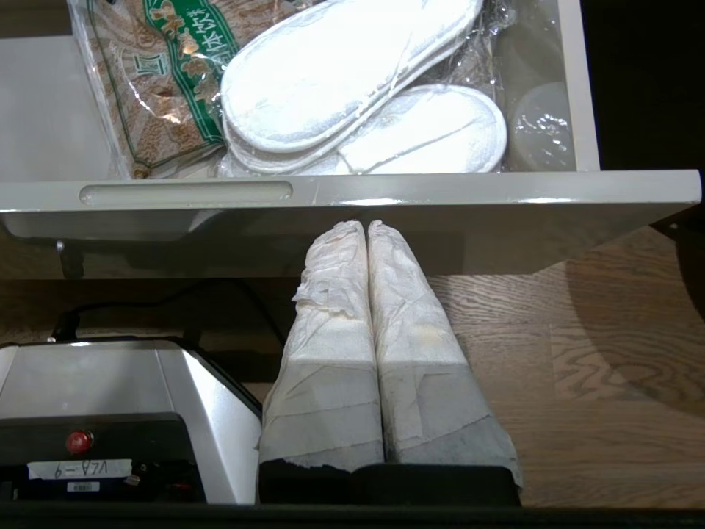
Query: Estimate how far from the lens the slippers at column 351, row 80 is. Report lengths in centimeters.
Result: Around 42.3 cm.
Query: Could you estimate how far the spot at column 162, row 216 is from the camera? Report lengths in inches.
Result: Around 10.3 in.
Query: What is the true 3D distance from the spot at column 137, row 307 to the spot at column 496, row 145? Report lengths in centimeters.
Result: Around 69.4 cm.
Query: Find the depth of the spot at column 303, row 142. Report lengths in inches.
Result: Around 16.5 in.
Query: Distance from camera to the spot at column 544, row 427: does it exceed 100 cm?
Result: No.
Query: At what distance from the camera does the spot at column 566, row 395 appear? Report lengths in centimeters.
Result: Around 82.8 cm.
